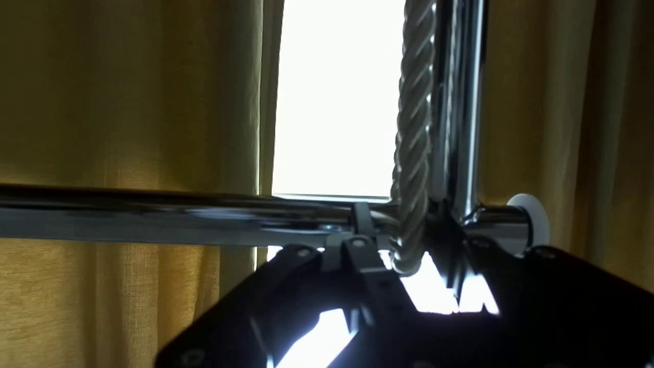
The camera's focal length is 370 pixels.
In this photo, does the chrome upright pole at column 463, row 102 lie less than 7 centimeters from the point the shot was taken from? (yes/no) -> No
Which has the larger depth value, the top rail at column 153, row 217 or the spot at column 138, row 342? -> The spot at column 138, row 342
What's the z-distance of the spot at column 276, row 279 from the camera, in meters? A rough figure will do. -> Approximately 0.11 meters
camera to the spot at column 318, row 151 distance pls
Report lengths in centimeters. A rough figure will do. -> Approximately 85 centimeters
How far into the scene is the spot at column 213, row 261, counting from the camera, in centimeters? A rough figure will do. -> Approximately 78 centimeters
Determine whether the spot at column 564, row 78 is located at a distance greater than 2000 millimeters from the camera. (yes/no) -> No
